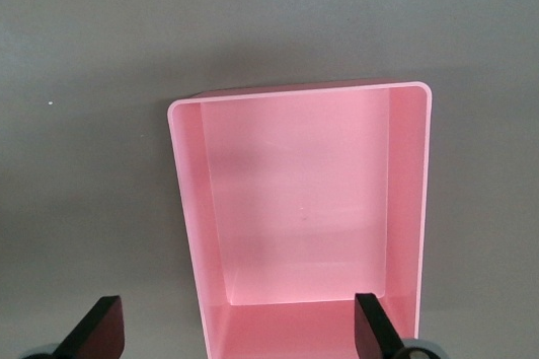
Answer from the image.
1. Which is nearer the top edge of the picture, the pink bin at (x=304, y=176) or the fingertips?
The pink bin at (x=304, y=176).
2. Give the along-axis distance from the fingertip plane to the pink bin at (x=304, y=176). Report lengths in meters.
0.320 meters.
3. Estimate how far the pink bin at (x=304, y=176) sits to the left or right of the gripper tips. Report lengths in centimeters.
Right: 6.3 centimeters.
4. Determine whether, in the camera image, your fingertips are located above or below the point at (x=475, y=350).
Above.
